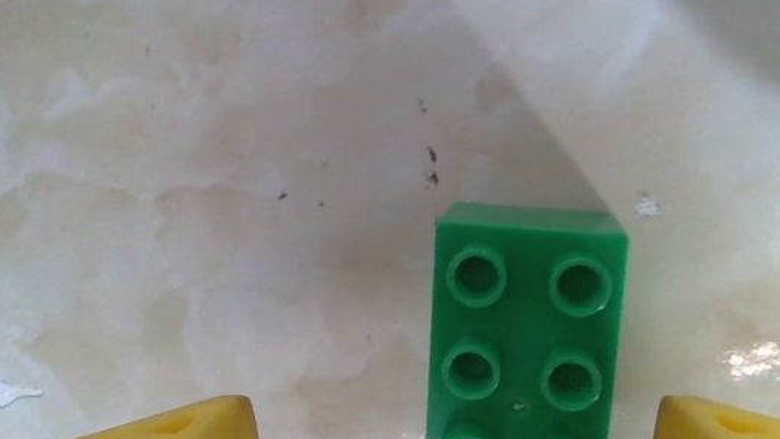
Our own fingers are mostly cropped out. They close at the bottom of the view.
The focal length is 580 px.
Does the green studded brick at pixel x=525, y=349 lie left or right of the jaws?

Right

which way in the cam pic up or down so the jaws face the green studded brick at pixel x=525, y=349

Up

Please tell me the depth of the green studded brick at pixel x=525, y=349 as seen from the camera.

92 mm

